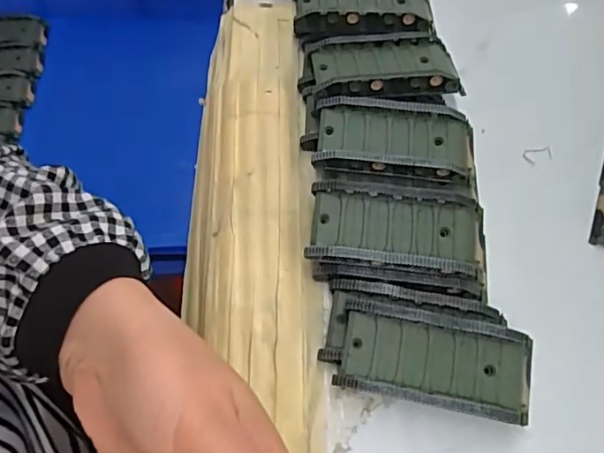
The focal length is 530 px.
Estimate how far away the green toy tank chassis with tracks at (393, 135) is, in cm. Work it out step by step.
Edge pixels: (318, 129), (472, 146)
Real span ≈ 9.5 cm
Span in pixels = √((472 - 318)² + (146 - 129)²) = 155 px
Distance from the camera = focal length · real span / span in pixels = 530 · 9.5 / 155 = 32.5 cm
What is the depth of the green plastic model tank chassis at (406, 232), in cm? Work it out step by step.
Edge pixels: (311, 221), (483, 245)
Real span ≈ 9.6 cm
Span in pixels = √((483 - 311)² + (245 - 221)²) = 174 px
Distance from the camera = focal length · real span / span in pixels = 530 · 9.6 / 174 = 29.2 cm
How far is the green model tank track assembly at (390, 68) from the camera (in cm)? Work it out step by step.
Edge pixels: (298, 86), (459, 76)
Real span ≈ 10.4 cm
Span in pixels = √((459 - 298)² + (86 - 76)²) = 161 px
Distance from the camera = focal length · real span / span in pixels = 530 · 10.4 / 161 = 34.2 cm
